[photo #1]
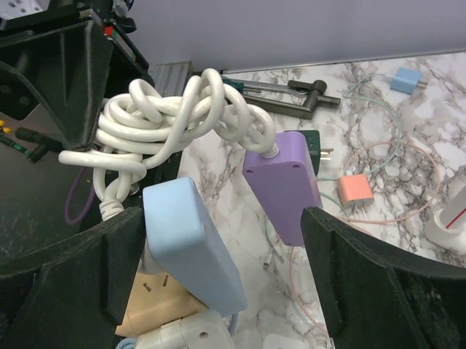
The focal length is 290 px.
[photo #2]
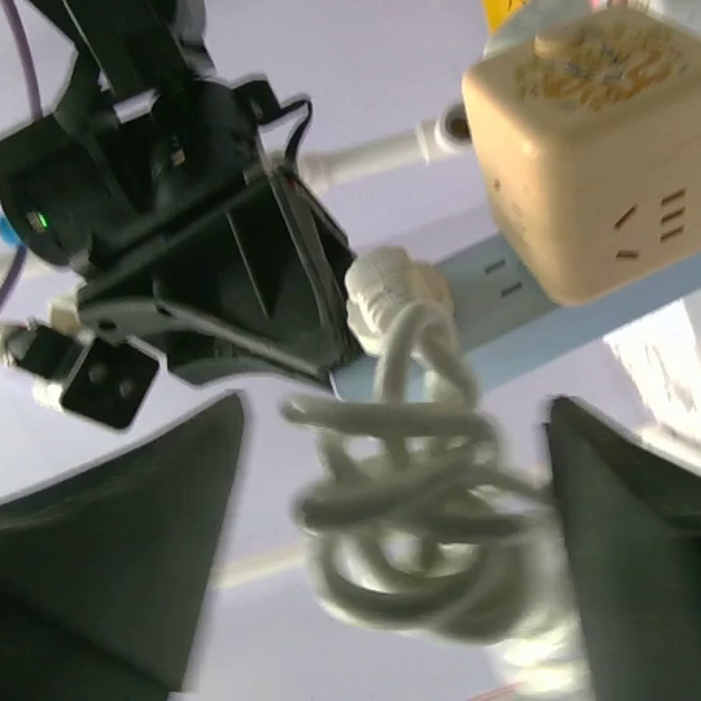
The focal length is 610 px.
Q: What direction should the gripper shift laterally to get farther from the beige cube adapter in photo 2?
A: Left.
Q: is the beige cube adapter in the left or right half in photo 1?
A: Left.
